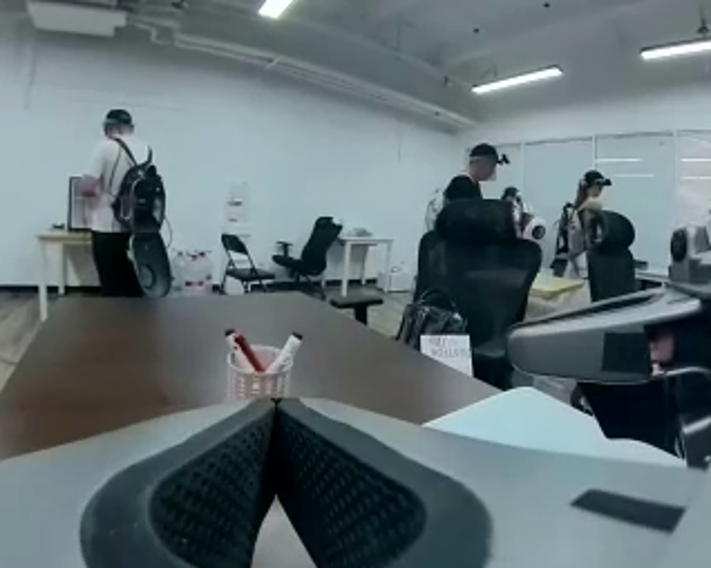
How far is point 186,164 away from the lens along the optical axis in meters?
3.240

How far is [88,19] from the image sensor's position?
1925 mm

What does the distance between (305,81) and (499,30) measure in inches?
111.92

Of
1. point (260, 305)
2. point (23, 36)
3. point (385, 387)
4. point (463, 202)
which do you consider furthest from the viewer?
point (23, 36)

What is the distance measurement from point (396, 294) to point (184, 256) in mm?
3028

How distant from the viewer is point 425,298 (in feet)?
4.660

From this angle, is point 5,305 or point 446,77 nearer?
point 5,305

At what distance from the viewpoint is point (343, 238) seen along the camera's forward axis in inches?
167.59

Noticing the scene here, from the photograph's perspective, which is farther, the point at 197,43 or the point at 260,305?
the point at 197,43

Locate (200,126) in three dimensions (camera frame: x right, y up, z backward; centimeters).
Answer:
(-170.5, 177.4, -324.1)

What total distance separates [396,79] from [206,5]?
9.811 ft

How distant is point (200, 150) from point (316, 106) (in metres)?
1.715

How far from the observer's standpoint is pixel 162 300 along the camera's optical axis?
0.914 m

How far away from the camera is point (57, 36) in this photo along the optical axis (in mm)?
2060

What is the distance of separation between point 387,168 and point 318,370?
4.800 m

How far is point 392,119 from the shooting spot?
491.8 centimetres

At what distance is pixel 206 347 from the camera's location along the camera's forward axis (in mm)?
665

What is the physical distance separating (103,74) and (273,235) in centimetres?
275.7

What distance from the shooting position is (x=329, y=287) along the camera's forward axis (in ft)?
15.093

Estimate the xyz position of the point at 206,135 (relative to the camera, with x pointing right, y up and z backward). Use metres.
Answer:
(-1.642, 1.681, -3.307)

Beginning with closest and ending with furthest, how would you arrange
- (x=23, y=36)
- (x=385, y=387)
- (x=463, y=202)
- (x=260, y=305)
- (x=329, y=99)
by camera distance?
(x=385, y=387)
(x=260, y=305)
(x=463, y=202)
(x=23, y=36)
(x=329, y=99)

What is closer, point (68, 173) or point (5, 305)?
point (5, 305)

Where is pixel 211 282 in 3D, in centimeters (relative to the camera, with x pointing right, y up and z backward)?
(-159.7, -1.6, -354.6)
